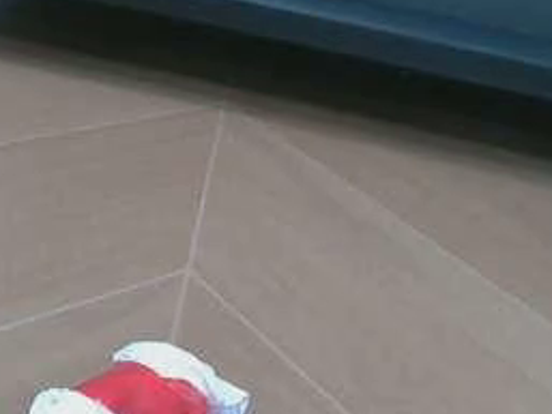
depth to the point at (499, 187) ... 56.7cm
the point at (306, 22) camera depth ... 51.6cm
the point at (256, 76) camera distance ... 63.0cm
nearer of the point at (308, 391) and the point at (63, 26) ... the point at (308, 391)
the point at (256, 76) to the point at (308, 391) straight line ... 32.3cm
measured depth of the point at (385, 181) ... 53.8cm
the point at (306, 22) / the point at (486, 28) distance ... 10.8cm
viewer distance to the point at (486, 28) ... 53.6cm
